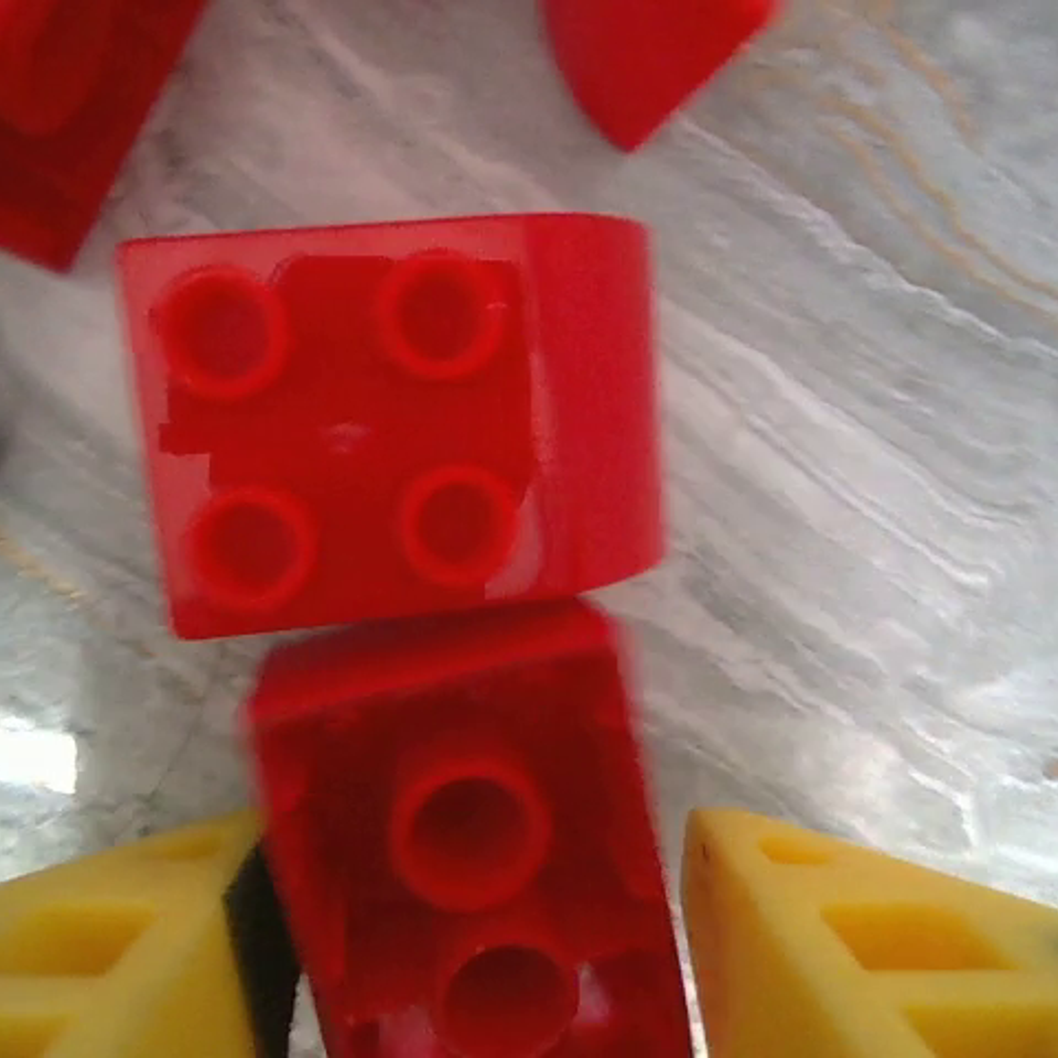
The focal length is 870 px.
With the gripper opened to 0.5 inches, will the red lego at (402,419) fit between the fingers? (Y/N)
N.
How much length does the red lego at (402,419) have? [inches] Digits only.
1.6
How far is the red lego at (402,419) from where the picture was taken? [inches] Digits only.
2.5
